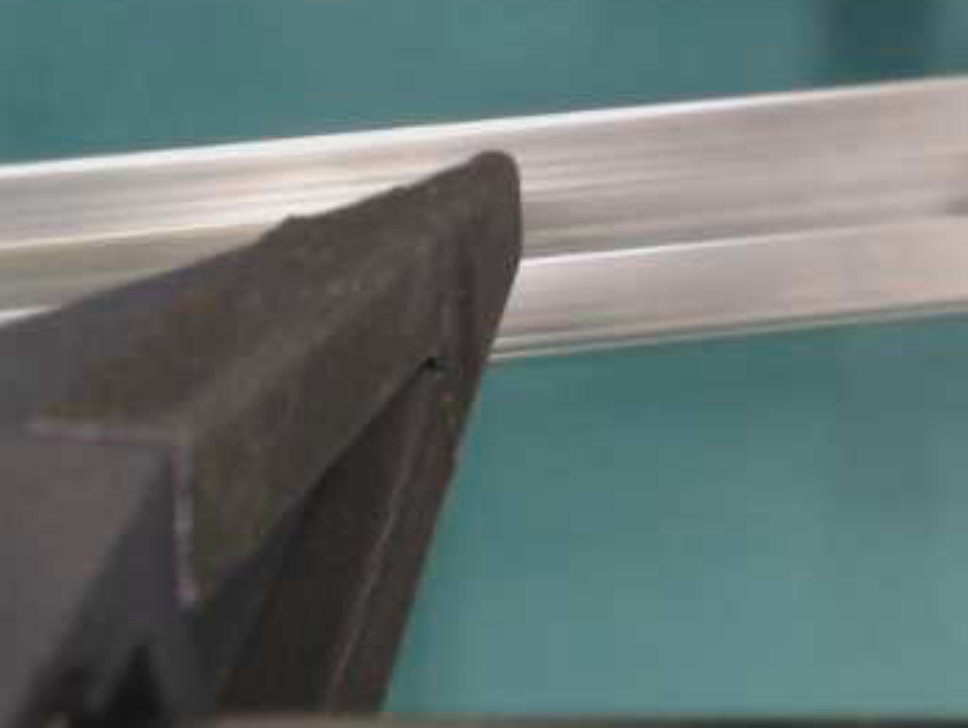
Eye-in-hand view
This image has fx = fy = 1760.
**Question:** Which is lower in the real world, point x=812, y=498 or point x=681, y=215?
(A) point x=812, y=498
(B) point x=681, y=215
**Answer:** A

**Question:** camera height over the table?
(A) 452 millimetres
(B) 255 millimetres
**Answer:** B

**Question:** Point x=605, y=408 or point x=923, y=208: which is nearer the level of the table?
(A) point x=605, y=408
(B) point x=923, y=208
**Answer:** A

